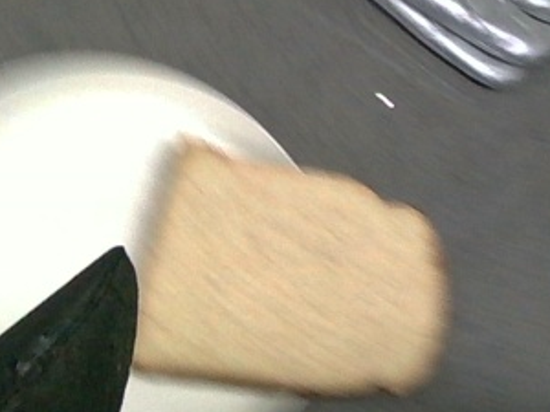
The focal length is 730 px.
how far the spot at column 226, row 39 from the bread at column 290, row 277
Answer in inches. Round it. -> ~6 inches
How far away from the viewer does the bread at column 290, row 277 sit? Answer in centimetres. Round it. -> ~33 centimetres
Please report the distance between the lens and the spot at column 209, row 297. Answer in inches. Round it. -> ~13 inches
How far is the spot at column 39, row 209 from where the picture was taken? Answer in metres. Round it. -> ~0.32 metres
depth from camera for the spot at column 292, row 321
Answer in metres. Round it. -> ~0.32 metres
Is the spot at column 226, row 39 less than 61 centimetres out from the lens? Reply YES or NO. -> YES
